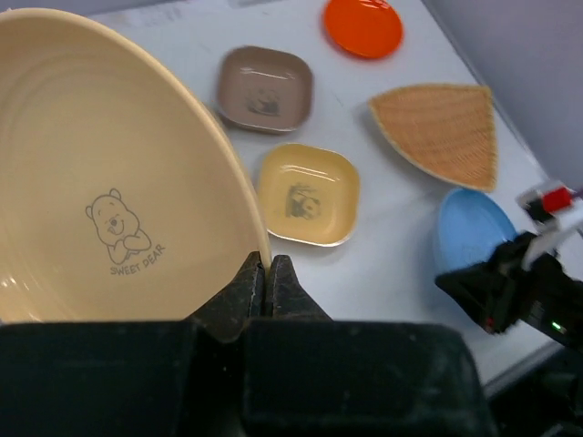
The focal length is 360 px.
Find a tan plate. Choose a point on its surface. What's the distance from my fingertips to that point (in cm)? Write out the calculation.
Where the fingertips would meet: at (271, 262), depth ≈ 14.9 cm
Tan plate: at (308, 190), depth ≈ 52.3 cm
Ahead = object depth - fingertip depth = 52.3 - 14.9 = 37.4 cm
Right of the fingertips ≈ 4.0 cm
Down from the fingertips ≈ -6.2 cm
Total distance = sqrt(ahead^2 + right^2 + down^2) = sqrt(37.4^2 + 4.0^2 + (-6.2)^2) = 38.1 cm
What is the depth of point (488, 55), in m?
0.672
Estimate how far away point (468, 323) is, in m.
0.502
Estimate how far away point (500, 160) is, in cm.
60.2
